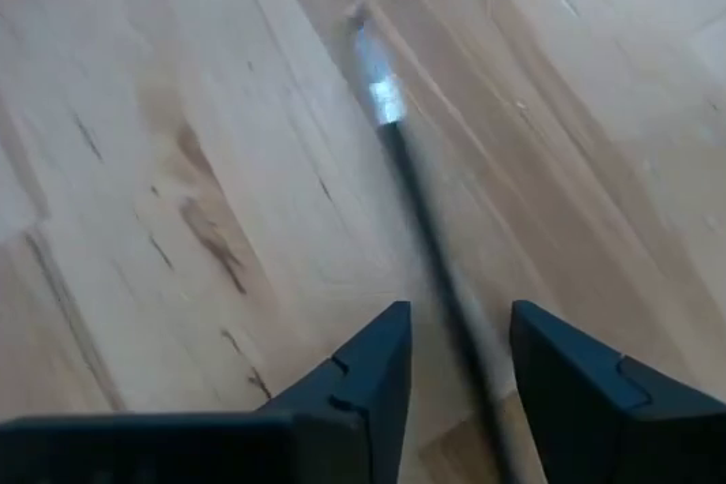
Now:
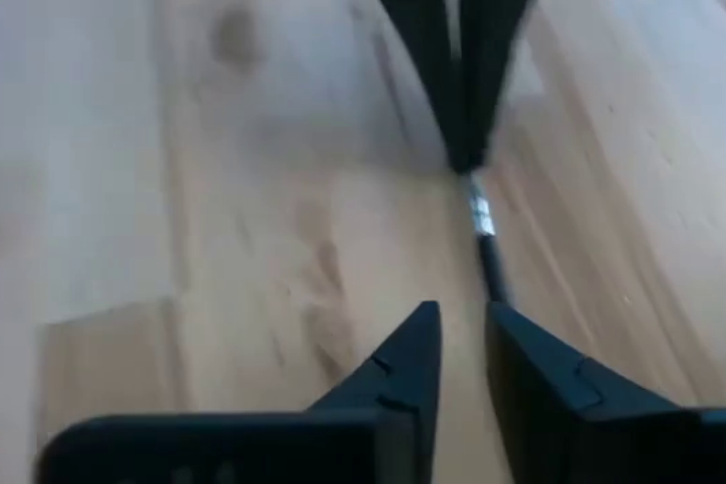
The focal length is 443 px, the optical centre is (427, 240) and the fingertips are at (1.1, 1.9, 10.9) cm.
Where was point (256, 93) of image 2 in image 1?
out of view
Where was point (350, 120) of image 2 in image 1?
out of view
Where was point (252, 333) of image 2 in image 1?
[131, 242]
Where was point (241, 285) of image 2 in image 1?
[104, 197]
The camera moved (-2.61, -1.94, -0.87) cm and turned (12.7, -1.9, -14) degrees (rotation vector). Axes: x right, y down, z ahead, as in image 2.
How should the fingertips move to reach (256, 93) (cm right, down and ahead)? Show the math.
Same point in image 1: out of view, so can't triangulate
Depth by eye ≈ 16.3 cm
Right of the camera = (x - centre x) × depth / focal length = (256 - 427) × 16.3 / 443 = -6.3 cm
Down from the camera = (y - centre y) × depth / focal length = (93 - 240) × 16.3 / 443 = -5.4 cm
From the fingertips = (right, down, depth) - fingertips = (-6.3, -5.4, 16.3) - (1.1, 1.9, 10.9) = (-7.4, -7.3, 5.4) cm
Between the fingers? no
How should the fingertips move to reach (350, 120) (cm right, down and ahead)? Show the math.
Same point in image 1: out of view, so can't triangulate
Depth by eye ≈ 15.9 cm
Right of the camera = (x - centre x) × depth / focal length = (350 - 427) × 15.9 / 443 = -2.8 cm
Down from the camera = (y - centre y) × depth / focal length = (120 - 240) × 15.9 / 443 = -4.3 cm
From the fingertips = (right, down, depth) - fingertips = (-2.8, -4.3, 15.9) - (1.1, 1.9, 10.9) = (-3.9, -6.2, 5.0) cm
Between the fingers? no
